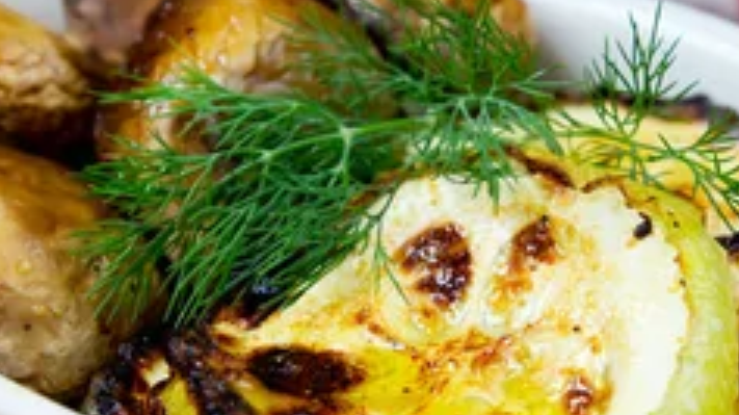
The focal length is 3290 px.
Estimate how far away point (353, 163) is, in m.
0.42
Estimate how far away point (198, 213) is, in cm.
41.2
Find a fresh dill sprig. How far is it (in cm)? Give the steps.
Position in the image: (363, 148)
Opposite edges: (88, 235), (687, 92)
Apparent span = sqrt((687 - 88)^2 + (235 - 92)^2) = 616 px
True span: about 7.9 cm
Depth = focal length * true span / apparent span = 3290 * 7.9 / 616 = 42.2 cm
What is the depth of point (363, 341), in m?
0.40
